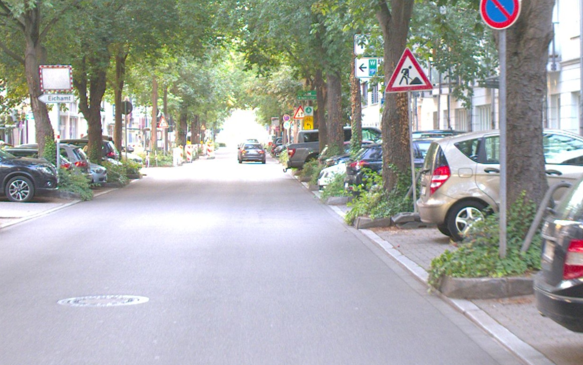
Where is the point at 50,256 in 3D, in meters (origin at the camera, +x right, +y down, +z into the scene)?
(-3.03, 0.92, 20.25)

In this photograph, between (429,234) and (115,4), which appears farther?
(115,4)

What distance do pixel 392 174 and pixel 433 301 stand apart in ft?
51.3

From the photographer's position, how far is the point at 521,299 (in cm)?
1452

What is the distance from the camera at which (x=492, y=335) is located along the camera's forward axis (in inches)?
483

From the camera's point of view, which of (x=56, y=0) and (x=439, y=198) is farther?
(x=56, y=0)

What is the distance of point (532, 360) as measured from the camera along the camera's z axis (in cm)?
1089

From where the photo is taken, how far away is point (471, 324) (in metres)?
13.0

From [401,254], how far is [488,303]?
20.9 ft

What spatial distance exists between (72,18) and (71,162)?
13.1ft

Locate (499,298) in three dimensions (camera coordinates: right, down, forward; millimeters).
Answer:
(1889, 1043, 14713)

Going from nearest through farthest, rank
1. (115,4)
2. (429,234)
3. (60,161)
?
(429,234), (60,161), (115,4)

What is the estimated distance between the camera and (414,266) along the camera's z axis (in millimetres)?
18764

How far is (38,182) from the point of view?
42.4m

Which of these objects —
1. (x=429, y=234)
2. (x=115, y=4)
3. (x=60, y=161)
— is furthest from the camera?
(x=115, y=4)

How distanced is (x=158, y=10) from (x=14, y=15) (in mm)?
10097

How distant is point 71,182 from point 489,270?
30.1 m

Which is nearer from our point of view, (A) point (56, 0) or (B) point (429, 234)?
(B) point (429, 234)

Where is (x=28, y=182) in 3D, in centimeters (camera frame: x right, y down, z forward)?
(-689, 0, 4221)

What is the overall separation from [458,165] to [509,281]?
27.2 feet

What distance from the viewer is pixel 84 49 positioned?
49919mm

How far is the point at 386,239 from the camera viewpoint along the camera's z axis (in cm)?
2317

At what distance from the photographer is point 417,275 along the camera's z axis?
56.8 ft
